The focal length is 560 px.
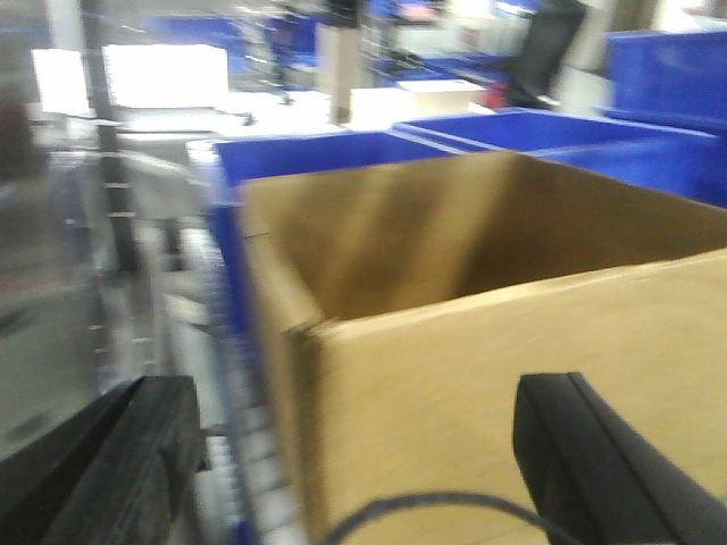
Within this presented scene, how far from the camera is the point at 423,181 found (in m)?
0.56

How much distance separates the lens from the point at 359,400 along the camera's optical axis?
237mm

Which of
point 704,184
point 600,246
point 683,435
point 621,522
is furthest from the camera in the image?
point 704,184

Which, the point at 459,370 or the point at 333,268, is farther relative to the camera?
the point at 333,268

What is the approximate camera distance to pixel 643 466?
0.256ft

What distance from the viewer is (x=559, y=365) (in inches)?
10.81

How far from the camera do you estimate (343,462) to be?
0.813ft

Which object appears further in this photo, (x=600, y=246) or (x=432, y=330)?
(x=600, y=246)

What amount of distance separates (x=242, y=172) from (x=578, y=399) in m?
0.68

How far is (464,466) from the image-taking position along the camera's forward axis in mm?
276

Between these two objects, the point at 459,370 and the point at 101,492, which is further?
the point at 459,370

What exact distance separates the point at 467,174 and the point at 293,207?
192 mm

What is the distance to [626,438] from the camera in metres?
0.09

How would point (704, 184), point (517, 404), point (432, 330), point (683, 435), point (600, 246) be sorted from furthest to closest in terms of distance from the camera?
point (704, 184)
point (600, 246)
point (683, 435)
point (432, 330)
point (517, 404)

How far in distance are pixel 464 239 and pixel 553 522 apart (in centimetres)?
53.7

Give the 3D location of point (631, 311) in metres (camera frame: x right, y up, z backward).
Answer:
(0.141, -0.032, -0.284)

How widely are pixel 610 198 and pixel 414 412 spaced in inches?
13.59

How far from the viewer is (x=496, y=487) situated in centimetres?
29.1

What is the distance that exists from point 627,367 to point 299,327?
0.18 meters

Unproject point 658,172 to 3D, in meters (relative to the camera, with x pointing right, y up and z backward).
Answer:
(0.401, 0.099, -0.734)

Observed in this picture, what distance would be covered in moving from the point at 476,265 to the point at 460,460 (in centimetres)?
38.1

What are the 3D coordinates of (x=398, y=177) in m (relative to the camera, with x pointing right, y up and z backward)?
(0.047, 0.069, -0.550)

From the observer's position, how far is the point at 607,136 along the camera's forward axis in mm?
859
